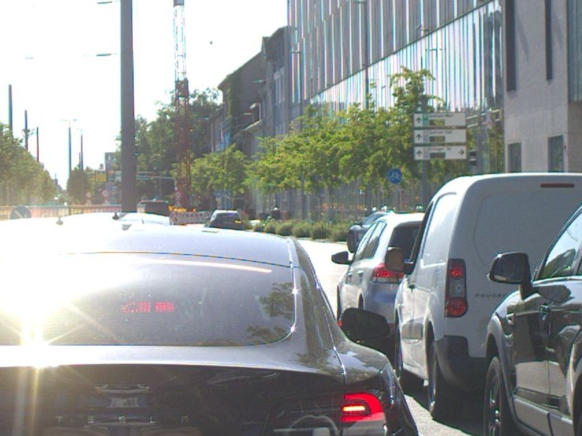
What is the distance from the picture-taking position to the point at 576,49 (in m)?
77.7

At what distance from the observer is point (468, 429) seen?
54.5 ft

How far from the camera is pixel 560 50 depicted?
8039 centimetres

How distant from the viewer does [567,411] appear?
12132 mm

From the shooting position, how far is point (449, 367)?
17.6 metres

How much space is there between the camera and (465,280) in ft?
54.8

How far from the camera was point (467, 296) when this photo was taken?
1674cm

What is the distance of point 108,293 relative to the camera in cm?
782
